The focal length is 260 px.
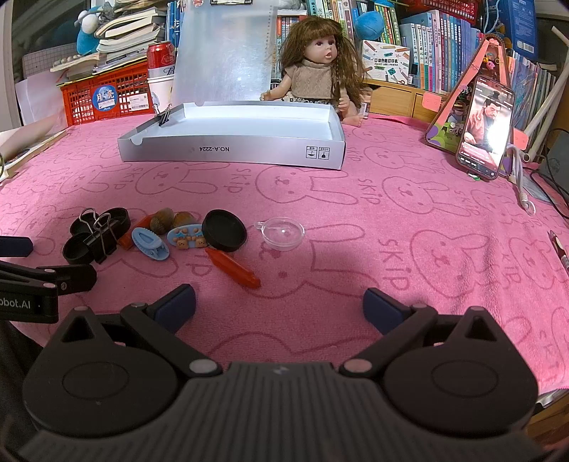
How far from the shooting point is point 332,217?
230mm

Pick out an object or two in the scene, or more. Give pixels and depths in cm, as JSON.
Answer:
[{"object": "pink bunny-print cloth", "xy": [391, 227], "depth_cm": 22.3}]

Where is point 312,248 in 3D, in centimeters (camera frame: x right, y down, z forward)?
(2.3, 1.7, 19.8)

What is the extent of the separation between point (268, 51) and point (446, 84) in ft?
1.505

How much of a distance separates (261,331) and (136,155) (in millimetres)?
298

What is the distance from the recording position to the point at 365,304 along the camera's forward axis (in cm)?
13.8

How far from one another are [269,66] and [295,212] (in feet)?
1.420

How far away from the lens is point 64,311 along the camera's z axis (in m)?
0.133

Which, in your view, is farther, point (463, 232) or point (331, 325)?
point (463, 232)

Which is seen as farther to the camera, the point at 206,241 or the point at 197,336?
the point at 206,241

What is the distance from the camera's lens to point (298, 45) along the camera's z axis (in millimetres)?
430

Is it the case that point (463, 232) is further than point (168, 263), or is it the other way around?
point (463, 232)

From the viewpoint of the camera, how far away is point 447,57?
47.5 centimetres

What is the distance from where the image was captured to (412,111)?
544 millimetres

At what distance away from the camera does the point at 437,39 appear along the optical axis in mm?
444

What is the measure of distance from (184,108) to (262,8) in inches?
12.13

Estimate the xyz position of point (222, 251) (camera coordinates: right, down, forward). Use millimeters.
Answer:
(-42, 18, 185)

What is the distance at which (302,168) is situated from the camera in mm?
307
